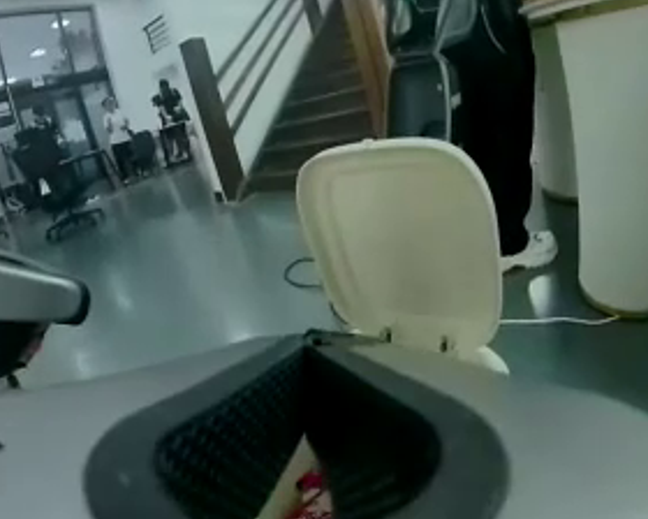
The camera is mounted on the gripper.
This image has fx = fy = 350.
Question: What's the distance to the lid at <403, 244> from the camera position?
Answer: about 344 mm

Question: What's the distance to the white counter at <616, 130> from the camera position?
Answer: about 614 mm

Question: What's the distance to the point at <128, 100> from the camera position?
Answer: about 5215 mm

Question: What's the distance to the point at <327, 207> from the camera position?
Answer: about 357 mm

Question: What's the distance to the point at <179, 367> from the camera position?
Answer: about 87 mm

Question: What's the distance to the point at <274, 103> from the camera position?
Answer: about 3160 mm

